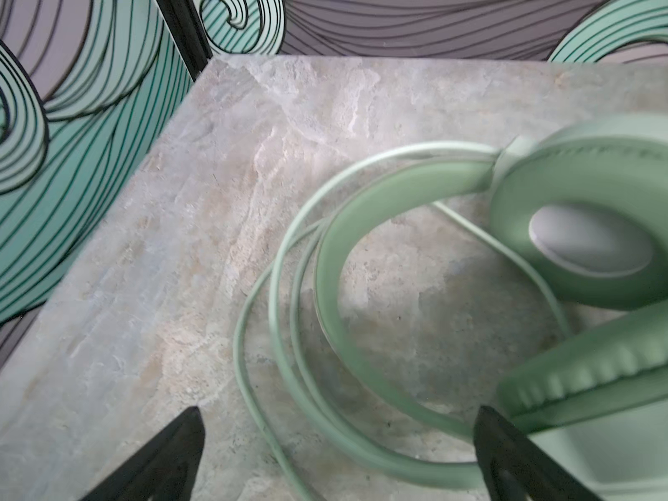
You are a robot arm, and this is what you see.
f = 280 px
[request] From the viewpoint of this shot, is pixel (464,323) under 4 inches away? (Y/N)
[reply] N
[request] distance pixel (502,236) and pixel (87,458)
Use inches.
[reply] 10.7 inches
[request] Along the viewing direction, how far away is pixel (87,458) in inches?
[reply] 6.1 inches
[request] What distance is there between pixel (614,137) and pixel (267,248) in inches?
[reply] 8.0 inches
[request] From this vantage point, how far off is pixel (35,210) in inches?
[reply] 9.6 inches
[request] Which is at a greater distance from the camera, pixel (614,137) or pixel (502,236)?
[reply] pixel (502,236)
